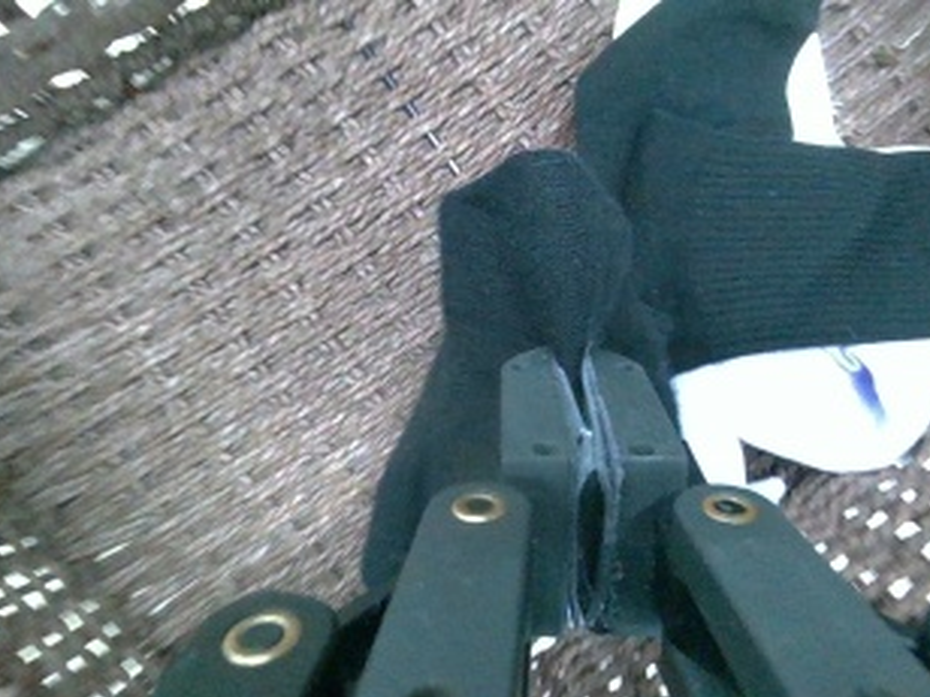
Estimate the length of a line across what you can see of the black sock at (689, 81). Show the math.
True size ≈ 8.0 cm
Opposite edges: (578, 119), (802, 44)
Size in pixels = √((802 − 578)² + (119 − 44)²) = 236 px
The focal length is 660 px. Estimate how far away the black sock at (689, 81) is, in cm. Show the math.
Depth = focal length × true size ÷ size in pixels = 660 × 8.0 ÷ 236 = 22.4 cm
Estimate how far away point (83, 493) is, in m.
0.22
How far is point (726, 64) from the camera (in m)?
0.21
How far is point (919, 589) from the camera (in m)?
0.16
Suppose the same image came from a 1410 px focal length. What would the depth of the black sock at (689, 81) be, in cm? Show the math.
Depth = focal length × true size ÷ size in pixels = 1410 × 8.0 ÷ 236 = 47.8 cm
